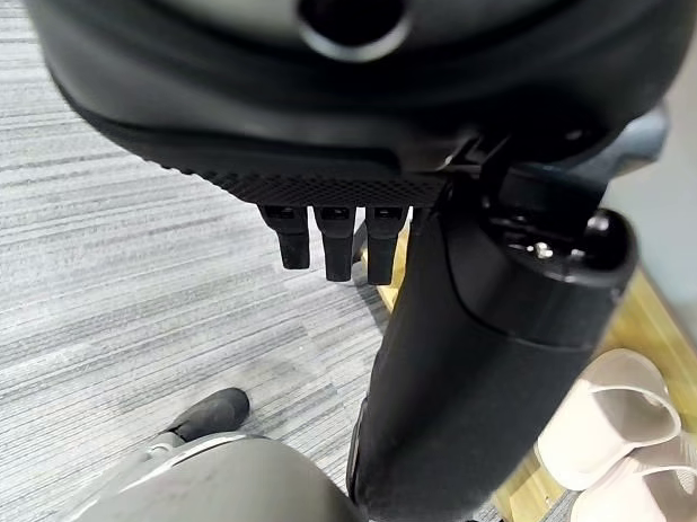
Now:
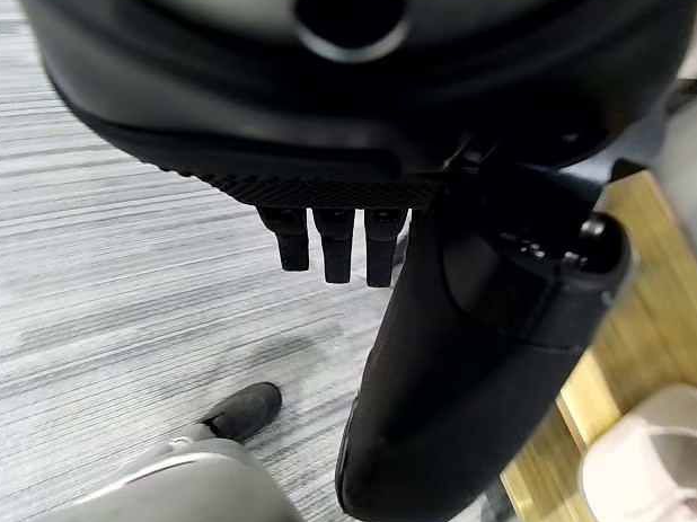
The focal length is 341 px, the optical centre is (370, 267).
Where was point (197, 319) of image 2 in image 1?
[154, 330]
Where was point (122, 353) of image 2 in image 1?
[75, 370]
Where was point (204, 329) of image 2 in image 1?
[162, 340]
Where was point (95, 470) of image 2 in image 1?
[54, 493]
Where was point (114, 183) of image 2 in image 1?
[58, 197]
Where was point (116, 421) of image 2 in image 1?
[74, 439]
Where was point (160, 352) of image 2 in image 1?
[117, 366]
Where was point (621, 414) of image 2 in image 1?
hidden
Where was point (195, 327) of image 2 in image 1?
[153, 338]
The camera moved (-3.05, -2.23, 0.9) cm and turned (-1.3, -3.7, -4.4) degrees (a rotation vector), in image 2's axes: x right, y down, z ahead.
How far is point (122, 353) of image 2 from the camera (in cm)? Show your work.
Same point in image 1: (75, 370)
Lens distortion: small
With the camera's turn undone = (75, 370) rotated by (1.3, 3.7, 4.4) degrees = (107, 336)
Parallax in y = 336 - 353 = -17 px
Pixels from centre = 336 - 267 = 69 px
Depth = (focal length × move down - pixels from centre × move ahead) / parallax = (341 × (-2.23) - 69 × 0.9) / (-17) = (-760.43 - 62.1) / (-17) = -822.53 / (-17) = 48.4 cm
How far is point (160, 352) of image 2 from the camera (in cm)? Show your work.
Same point in image 1: (117, 366)
Lens distortion: small
With the camera's turn undone = (117, 366) rotated by (1.3, 3.7, 4.4) degrees = (145, 336)
Parallax in y = 336 - 352 = -16 px
Pixels from centre = 336 - 267 = 69 px
Depth = (focal length × move down - pixels from centre × move ahead) / parallax = (341 × (-2.23) - 69 × 0.9) / (-16) = (-760.43 - 62.1) / (-16) = -822.53 / (-16) = 51.4 cm
